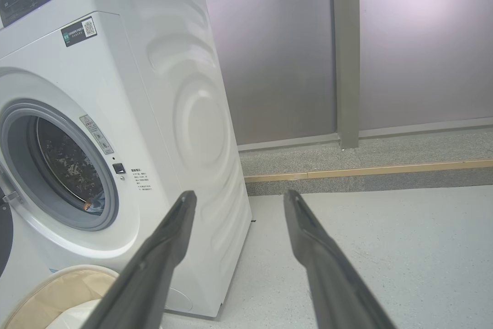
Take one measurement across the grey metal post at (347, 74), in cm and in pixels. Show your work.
True size ≈ 10.9 cm
Opposite edges: (335, 75), (359, 74)
Apparent size = √((359 - 335)² + (75 - 74)²) = 24 px
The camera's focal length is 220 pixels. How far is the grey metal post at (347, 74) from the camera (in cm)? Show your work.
Depth = focal length × true size / apparent size = 220 × 10.9 / 24 = 99.9 cm
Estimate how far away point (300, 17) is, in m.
1.03
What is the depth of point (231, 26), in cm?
110.1
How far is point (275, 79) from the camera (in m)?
1.17
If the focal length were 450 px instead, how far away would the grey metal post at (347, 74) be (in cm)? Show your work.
Depth = focal length × true size / apparent size = 450 × 10.9 / 24 = 204.4 cm
